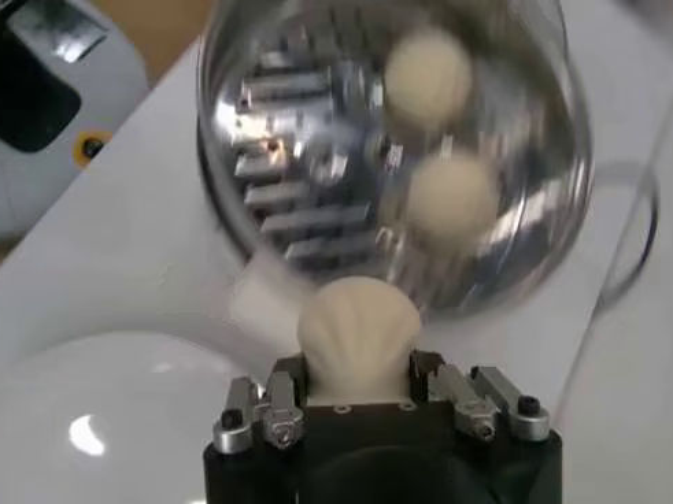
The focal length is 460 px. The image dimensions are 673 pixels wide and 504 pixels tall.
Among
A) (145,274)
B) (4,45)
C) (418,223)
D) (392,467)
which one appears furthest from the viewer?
(4,45)

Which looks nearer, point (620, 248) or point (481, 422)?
point (481, 422)

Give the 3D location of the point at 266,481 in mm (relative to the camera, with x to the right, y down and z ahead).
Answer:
(-20, 65, 127)

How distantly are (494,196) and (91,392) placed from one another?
15.40 inches

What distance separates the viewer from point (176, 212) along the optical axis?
47.3 centimetres

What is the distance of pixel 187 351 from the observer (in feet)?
1.417

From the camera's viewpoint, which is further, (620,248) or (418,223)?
(620,248)

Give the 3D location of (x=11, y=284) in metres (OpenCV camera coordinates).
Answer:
(-0.299, 0.030, 0.415)

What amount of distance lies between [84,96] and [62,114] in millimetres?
66

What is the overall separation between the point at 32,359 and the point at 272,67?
32.4 cm

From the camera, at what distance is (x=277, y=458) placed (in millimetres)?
138

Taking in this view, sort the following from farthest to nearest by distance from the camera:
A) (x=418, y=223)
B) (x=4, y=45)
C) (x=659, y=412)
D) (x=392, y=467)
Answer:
(x=4, y=45), (x=659, y=412), (x=418, y=223), (x=392, y=467)

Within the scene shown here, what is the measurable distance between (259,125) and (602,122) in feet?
1.740

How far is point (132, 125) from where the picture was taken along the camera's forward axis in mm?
477

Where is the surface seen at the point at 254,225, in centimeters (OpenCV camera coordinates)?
(-6.0, -2.0, 33.4)

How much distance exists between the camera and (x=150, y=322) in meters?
0.443

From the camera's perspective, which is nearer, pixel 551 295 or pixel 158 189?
pixel 158 189

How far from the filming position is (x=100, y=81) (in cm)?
101.9

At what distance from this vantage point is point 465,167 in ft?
1.193

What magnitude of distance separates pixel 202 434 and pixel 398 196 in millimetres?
288

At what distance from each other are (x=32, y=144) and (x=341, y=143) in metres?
0.867

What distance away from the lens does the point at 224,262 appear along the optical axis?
0.478 m

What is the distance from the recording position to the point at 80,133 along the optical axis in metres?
0.978
